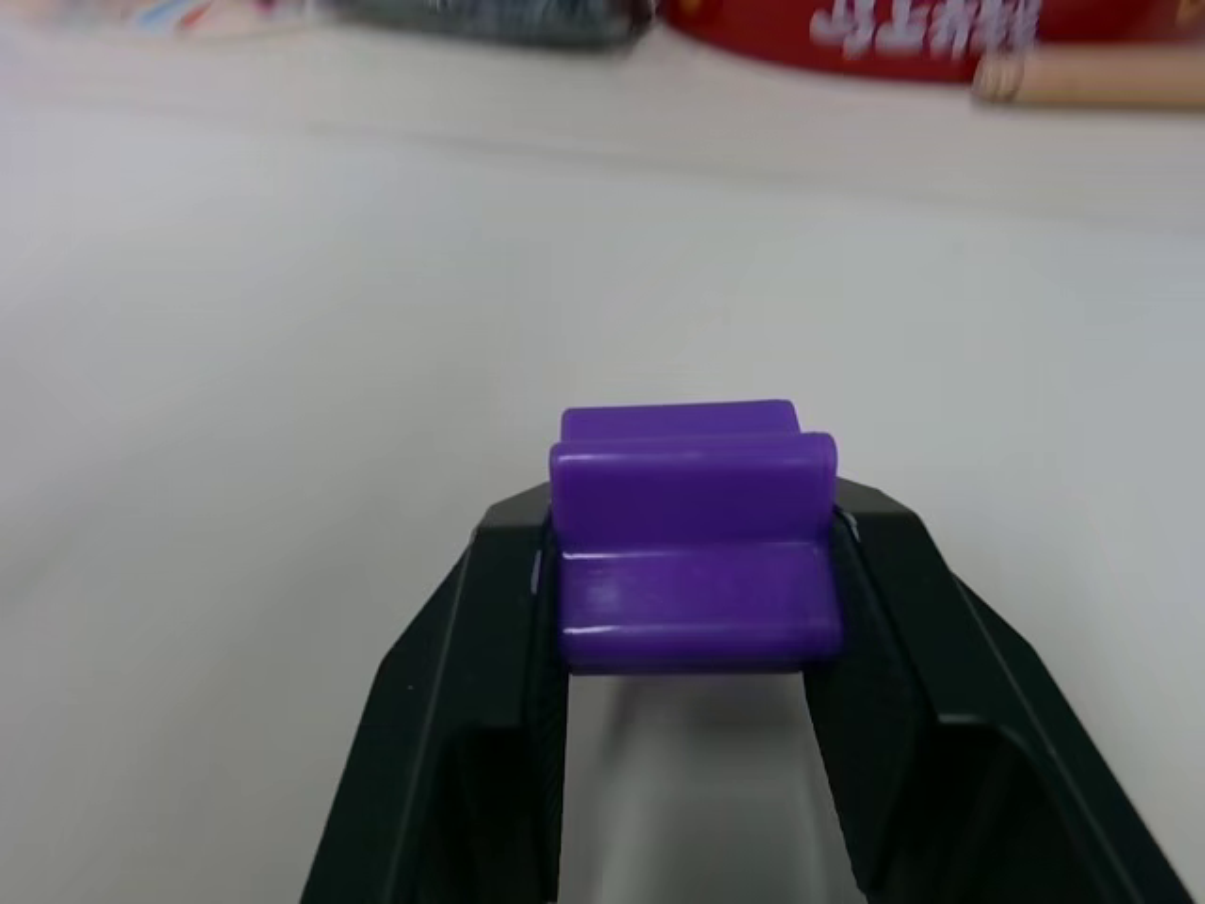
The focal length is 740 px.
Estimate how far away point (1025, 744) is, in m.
0.058
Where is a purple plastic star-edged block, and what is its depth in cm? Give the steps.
Location: (691, 509)
Endpoints: (560, 542), (827, 533)
Size in pixels = sqrt((827 - 560)^2 + (542 - 533)^2) = 267 px
Physical size ≈ 2.9 cm
Distance = focal length * physical size / size in pixels = 740 * 2.9 / 267 = 8.0 cm
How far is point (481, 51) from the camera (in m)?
0.313
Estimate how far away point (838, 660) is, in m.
0.073
